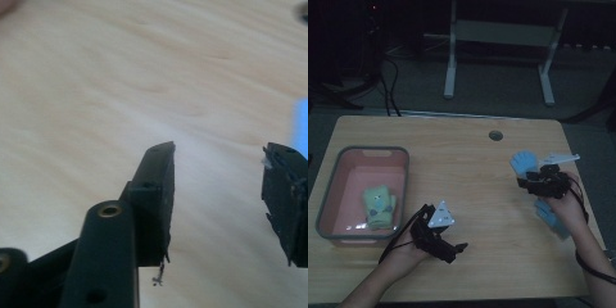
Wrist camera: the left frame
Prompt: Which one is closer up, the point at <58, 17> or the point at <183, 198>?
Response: point at <183, 198>

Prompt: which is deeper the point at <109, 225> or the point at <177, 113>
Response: point at <177, 113>

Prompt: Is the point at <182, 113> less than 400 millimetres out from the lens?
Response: Yep.

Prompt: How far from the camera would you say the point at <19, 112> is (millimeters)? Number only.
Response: 250

